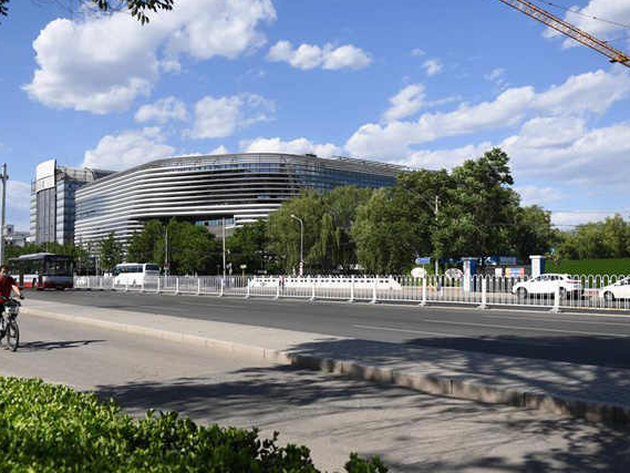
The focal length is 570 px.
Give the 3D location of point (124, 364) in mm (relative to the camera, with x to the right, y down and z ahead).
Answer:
(-3301, 2225, 9760)

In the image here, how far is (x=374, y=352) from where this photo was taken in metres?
9.92

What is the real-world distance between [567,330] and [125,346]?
1102 centimetres

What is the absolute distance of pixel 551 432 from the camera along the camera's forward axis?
5668 mm

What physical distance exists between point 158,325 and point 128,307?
399 inches

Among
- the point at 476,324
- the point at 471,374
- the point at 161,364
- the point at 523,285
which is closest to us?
the point at 471,374

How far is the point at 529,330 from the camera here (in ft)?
48.9

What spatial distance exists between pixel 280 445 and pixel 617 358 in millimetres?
7502

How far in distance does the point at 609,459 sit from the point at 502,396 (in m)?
2.00

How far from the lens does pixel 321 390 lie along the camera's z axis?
7.66 m

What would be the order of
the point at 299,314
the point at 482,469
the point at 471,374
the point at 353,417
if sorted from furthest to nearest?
the point at 299,314 > the point at 471,374 > the point at 353,417 > the point at 482,469

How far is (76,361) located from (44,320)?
31.9 feet

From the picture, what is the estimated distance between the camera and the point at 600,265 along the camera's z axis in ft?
146

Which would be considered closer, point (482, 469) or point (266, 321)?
point (482, 469)

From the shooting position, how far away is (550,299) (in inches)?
1057

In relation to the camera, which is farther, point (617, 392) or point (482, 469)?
point (617, 392)

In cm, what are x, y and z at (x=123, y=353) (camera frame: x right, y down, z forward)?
(-379, 232, 1113)

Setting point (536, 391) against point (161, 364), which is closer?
point (536, 391)

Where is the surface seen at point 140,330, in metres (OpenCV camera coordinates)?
(-4.48, 2.41, 14.42)

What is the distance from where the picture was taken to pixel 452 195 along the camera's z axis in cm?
5530

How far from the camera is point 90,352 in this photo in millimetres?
11350

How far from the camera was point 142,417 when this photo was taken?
595cm

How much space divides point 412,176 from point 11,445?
55071 millimetres
